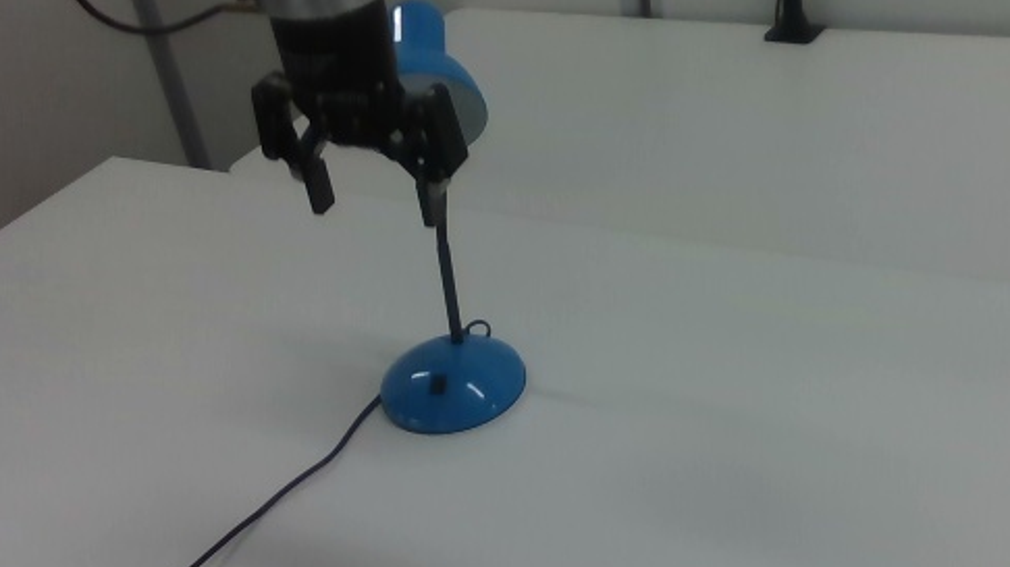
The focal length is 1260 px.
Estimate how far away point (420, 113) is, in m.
0.84
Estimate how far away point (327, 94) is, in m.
0.83
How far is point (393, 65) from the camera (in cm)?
84.6
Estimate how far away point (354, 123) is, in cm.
85.5
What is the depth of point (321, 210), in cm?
92.7
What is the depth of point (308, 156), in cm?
89.7
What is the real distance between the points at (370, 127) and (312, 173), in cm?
8.3
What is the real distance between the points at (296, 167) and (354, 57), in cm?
12.4
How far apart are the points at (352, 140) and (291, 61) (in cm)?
7.6
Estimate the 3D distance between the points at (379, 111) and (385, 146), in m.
0.03
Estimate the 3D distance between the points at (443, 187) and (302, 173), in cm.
11.0
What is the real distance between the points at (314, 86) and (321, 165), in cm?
10.7
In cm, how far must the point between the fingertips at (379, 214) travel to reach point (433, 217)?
5.1
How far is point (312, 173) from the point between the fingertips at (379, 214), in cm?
5.6
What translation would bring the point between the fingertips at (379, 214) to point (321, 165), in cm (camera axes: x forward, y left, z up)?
-0.1, 4.2, 3.6
